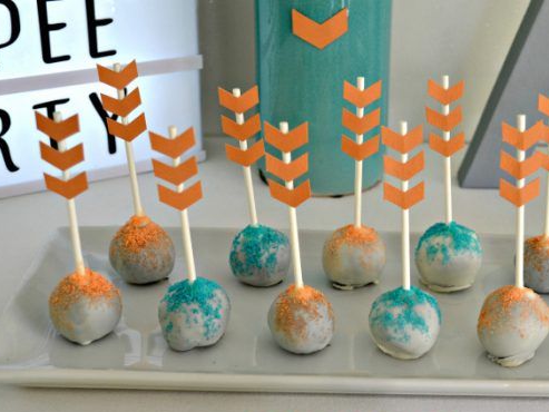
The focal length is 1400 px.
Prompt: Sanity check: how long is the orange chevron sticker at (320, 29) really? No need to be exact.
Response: 42 millimeters

